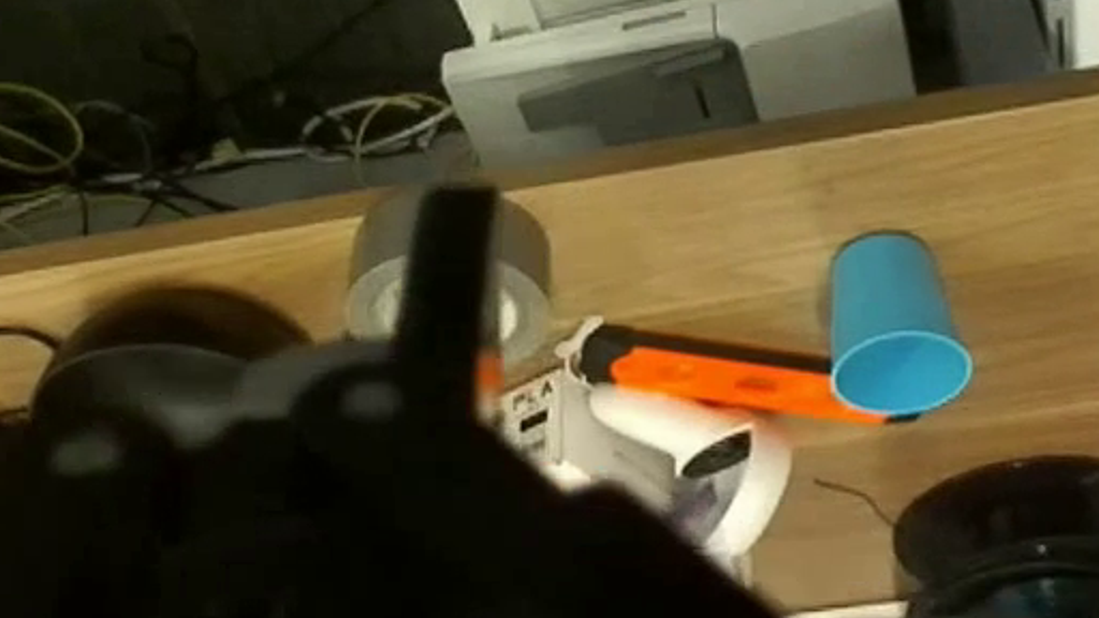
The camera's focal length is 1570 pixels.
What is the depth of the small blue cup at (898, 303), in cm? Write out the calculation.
Physical size ≈ 9.7 cm
Endpoints: (895, 232), (904, 414)
Size in pixels = √((904 − 895)² + (414 − 232)²) = 182 px
Depth = focal length × physical size ÷ size in pixels = 1570 × 9.7 ÷ 182 = 83.7 cm
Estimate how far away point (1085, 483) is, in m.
1.024
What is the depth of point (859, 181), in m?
0.823
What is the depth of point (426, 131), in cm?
170.8
